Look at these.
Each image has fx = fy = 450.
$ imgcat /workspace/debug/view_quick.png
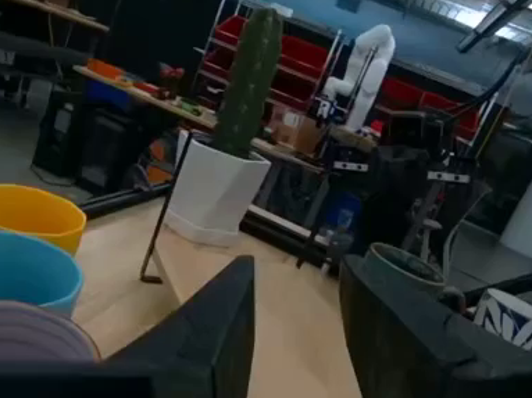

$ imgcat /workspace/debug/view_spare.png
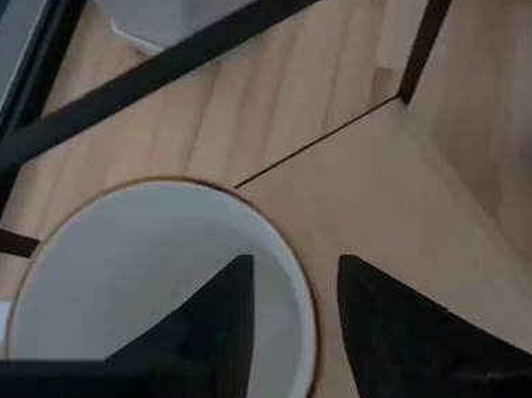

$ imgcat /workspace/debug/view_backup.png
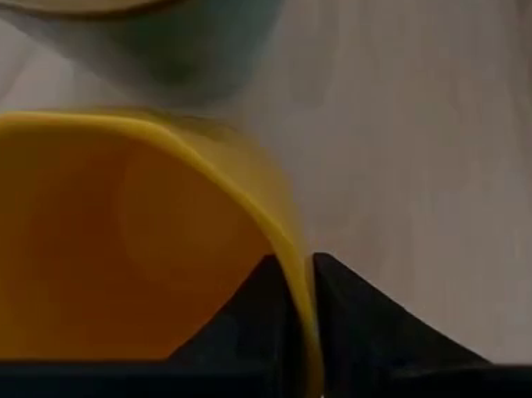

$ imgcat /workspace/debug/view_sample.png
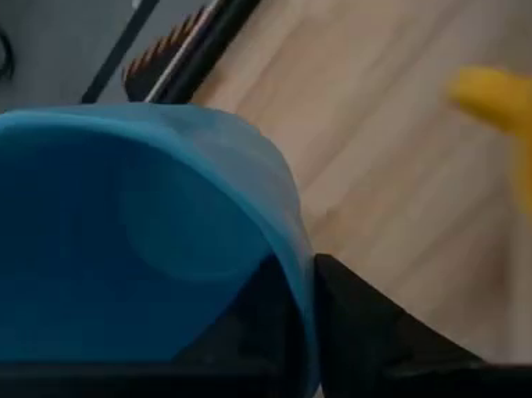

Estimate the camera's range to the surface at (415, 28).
291 millimeters

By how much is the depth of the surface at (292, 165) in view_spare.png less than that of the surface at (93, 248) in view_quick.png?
271 millimeters

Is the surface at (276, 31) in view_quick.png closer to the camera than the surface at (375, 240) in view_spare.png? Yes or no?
no

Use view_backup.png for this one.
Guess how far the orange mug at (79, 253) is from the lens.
145 millimeters

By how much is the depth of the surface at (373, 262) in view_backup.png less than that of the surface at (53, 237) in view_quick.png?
134 millimeters

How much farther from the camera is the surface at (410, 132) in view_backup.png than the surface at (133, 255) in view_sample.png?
36 millimeters

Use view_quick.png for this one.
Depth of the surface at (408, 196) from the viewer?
560 millimeters

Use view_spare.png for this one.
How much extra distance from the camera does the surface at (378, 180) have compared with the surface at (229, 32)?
108 millimeters

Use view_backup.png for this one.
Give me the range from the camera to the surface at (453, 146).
193 millimeters

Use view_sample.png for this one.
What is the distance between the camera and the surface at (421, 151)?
286 millimeters

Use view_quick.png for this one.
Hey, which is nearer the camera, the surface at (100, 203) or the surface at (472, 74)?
the surface at (100, 203)

